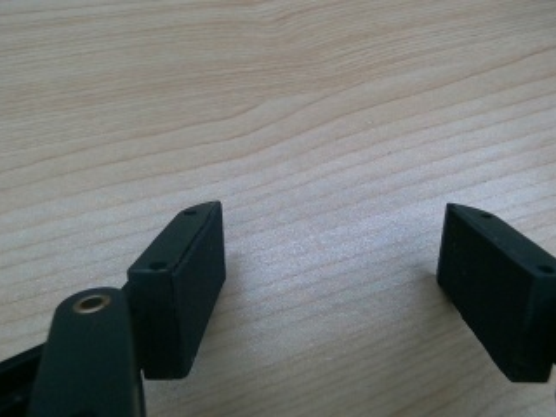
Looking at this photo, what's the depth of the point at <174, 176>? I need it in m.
0.130m.

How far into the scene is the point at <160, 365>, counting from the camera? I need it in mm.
70mm.

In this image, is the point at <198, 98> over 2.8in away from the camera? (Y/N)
Y.

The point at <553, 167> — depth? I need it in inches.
5.0in.

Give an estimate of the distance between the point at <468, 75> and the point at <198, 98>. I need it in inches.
4.3in.

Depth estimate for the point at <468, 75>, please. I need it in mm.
149mm.

